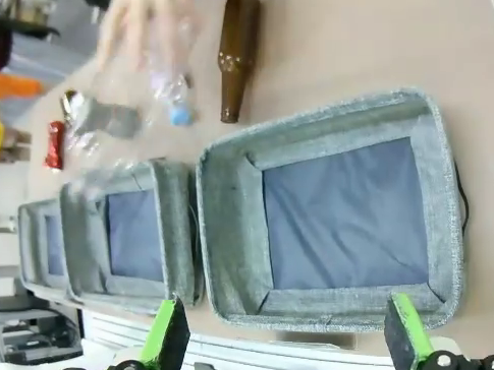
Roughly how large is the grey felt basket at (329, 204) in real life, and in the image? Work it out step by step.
True size ≈ 22.1 cm
Opposite edges: (321, 109), (337, 332)
Size in the image = √((337 - 321)² + (332 - 109)²) = 224 px
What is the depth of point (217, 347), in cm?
72.3
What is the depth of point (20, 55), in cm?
159.0
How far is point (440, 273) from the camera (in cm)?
35.4
